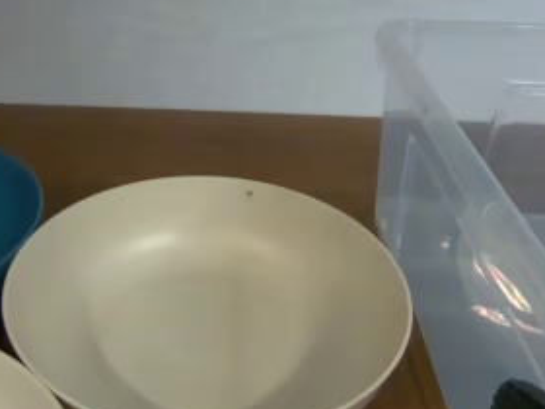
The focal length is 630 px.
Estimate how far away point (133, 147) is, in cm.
55.5
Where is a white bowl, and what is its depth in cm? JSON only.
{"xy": [205, 300], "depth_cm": 37.2}
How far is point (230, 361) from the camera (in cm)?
33.3
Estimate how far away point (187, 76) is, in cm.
61.1
